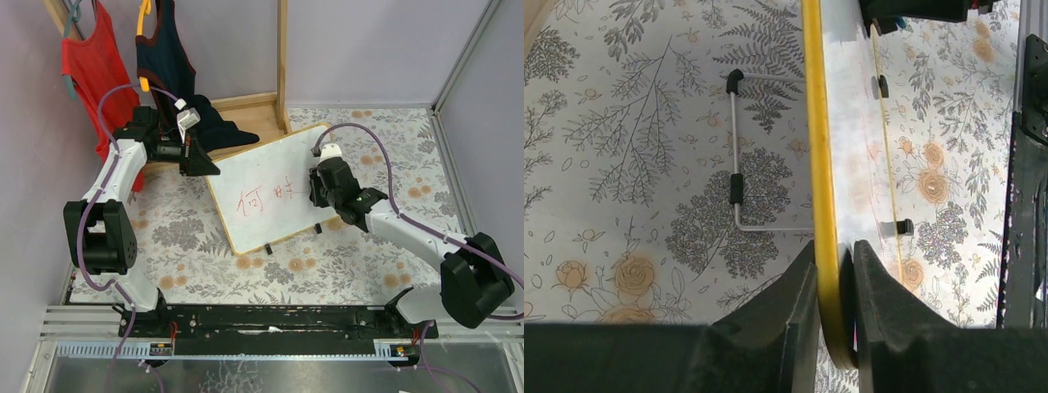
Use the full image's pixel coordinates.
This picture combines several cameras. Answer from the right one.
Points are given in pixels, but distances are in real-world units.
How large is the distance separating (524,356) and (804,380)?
6.0cm

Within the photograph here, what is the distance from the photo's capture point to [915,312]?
3.20 inches

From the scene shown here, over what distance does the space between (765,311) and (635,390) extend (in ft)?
0.178

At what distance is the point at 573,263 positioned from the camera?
1.021 ft

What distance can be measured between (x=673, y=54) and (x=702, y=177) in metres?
0.121

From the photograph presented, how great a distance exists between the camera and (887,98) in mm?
465

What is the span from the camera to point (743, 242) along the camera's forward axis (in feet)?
1.165

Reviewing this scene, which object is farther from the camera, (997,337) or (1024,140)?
(1024,140)

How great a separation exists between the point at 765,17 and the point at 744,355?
44.9 centimetres

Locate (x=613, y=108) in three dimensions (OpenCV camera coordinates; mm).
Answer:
(-138, -71, 357)

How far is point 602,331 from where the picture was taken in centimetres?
3.6

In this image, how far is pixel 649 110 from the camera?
36.7cm

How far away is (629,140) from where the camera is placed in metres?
0.353

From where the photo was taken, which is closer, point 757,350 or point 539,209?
point 757,350

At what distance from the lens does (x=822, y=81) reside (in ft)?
0.432

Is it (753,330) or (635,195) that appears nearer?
(753,330)

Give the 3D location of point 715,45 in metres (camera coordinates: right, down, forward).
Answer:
(-0.066, -0.146, 0.410)
